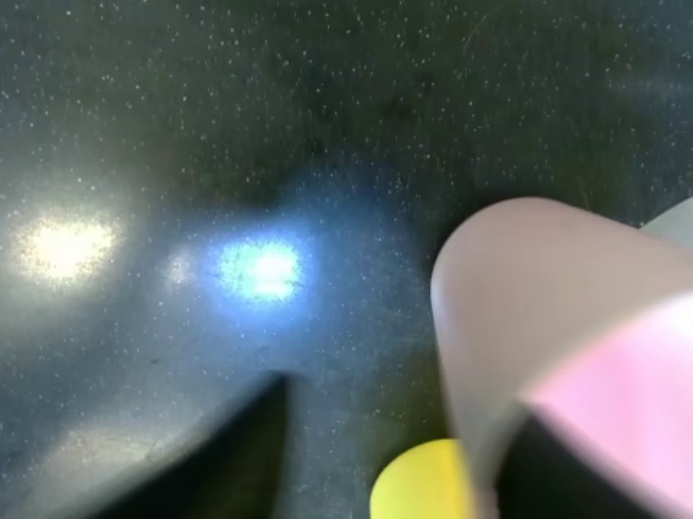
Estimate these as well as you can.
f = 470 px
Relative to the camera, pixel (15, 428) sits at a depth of 0.14 m.
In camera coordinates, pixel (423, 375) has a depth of 0.17 m.
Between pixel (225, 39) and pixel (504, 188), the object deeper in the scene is pixel (504, 188).
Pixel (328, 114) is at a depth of 0.13 m.
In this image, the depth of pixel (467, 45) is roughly 0.13 m.
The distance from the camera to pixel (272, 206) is 0.14 m.
